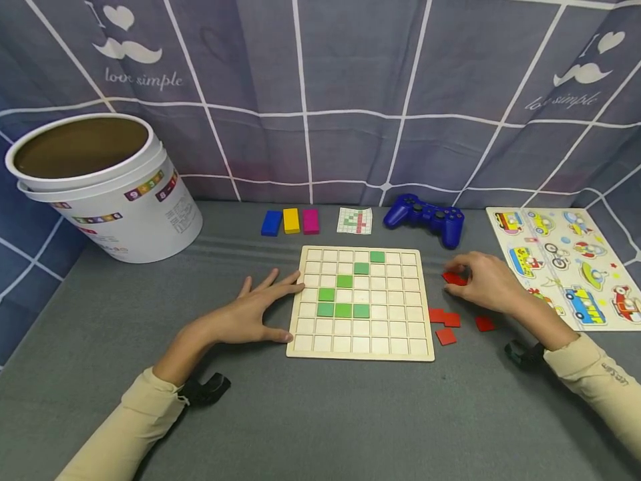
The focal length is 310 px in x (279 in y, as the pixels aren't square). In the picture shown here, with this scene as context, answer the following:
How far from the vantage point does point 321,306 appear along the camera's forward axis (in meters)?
0.512

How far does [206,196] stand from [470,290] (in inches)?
21.92

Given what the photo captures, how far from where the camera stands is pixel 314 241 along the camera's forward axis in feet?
1.958

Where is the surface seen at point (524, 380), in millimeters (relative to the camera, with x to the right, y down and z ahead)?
(297, 227, 424)

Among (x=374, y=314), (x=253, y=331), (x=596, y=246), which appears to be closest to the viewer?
(x=253, y=331)

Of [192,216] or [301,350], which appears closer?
[301,350]

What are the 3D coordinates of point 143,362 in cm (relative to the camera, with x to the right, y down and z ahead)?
(-25.6, 19.8, 47.8)

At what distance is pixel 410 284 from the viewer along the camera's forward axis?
0.530 m

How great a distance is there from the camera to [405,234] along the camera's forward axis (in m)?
0.607

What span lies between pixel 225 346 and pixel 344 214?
13.61 inches

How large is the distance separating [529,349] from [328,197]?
45.8cm

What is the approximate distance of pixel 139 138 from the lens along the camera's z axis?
1.659ft

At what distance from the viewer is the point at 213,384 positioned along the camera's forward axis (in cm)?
42.5

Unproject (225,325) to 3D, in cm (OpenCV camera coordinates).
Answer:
(-12.4, 12.5, 42.2)

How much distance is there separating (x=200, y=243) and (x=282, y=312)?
0.226 metres

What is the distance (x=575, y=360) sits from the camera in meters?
0.343

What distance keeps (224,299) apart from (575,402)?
553mm

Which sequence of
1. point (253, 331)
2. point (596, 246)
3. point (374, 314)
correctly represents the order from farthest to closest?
point (596, 246)
point (374, 314)
point (253, 331)

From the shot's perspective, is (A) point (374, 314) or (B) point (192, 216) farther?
(B) point (192, 216)

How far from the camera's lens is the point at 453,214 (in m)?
0.581

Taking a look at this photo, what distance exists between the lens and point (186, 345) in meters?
0.396

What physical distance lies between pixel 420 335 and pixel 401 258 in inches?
6.32

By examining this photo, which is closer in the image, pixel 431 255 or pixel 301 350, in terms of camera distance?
pixel 301 350
